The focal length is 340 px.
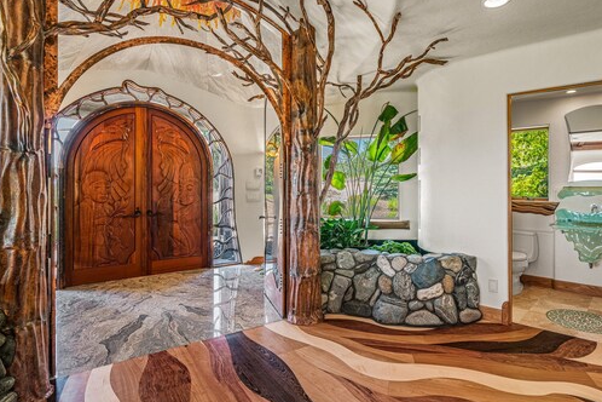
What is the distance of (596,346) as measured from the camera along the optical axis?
8.09ft

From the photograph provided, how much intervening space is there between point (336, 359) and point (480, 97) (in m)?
2.61

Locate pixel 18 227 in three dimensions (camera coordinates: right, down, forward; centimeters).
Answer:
(-150, 13, 201)

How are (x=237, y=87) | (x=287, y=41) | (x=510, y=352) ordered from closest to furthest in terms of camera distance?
(x=510, y=352), (x=287, y=41), (x=237, y=87)

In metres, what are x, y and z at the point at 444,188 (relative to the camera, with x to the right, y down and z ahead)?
(1.47, -0.13, 3.37)

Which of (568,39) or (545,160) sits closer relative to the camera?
(568,39)

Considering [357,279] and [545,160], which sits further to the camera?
[545,160]

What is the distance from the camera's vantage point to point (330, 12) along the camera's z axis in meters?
2.42

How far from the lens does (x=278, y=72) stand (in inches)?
112

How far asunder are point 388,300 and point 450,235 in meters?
0.91

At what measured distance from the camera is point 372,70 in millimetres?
3518

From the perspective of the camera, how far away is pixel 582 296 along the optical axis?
11.9 ft

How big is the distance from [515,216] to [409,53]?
2543mm

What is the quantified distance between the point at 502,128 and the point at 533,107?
1674mm

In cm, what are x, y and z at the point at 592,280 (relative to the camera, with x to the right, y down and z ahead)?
(330, 89, 361)

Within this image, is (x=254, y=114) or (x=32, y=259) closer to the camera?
(x=32, y=259)

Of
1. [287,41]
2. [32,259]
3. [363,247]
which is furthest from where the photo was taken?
[363,247]

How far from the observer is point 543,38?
263 cm

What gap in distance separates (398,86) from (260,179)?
248 cm

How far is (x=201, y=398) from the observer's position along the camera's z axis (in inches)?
80.7

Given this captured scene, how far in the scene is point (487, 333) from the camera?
9.06 feet

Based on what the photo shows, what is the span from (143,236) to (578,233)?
210 inches

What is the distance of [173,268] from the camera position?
5.06 meters
